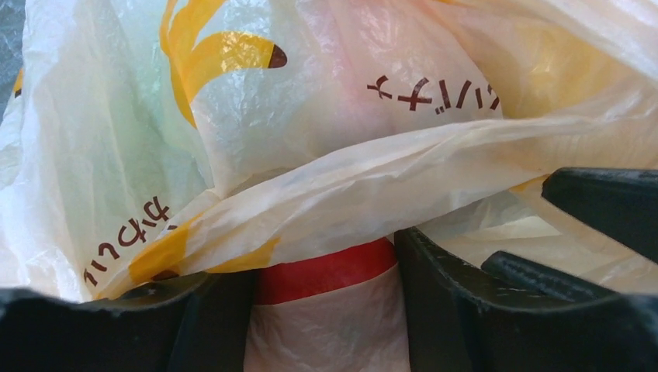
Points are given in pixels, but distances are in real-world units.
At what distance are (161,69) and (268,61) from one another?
0.054 meters

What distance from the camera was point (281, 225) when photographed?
0.083 meters

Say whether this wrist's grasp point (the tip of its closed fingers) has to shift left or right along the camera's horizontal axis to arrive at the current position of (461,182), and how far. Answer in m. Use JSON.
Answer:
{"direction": "right", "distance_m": 0.037}

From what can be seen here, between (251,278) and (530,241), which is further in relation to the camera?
(530,241)

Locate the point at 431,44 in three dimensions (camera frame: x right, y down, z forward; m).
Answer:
(0.030, -0.044, 0.103)

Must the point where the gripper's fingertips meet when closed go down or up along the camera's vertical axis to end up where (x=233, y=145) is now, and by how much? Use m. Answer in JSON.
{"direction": "up", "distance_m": 0.031}

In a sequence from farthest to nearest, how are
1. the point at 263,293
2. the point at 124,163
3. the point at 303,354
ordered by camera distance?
the point at 124,163 → the point at 303,354 → the point at 263,293

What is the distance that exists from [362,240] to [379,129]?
34mm

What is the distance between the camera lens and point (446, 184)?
9.2cm

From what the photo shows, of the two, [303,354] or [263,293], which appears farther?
[303,354]

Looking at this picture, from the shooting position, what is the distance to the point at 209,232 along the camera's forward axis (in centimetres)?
8.2

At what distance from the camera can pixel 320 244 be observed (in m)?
0.089

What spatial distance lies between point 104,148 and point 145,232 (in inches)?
1.30

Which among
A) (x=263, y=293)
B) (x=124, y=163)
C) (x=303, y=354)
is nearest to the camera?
(x=263, y=293)

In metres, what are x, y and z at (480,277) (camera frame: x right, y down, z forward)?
(0.035, 0.022, 0.080)

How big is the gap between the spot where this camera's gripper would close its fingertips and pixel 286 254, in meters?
0.063

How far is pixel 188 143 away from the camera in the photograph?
0.416 feet

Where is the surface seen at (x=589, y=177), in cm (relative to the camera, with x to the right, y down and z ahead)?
(6.8, -0.3, 8.9)

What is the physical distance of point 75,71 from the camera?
115mm

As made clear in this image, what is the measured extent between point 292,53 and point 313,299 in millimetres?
73

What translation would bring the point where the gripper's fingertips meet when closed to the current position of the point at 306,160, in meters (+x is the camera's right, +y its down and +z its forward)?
(-0.006, -0.026, -0.048)

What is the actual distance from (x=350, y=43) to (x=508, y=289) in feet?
0.260

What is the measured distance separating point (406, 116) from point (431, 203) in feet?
0.092

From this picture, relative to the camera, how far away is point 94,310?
0.032m

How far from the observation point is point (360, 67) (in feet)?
0.333

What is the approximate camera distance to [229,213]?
0.082m

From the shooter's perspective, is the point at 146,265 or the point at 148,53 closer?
the point at 146,265
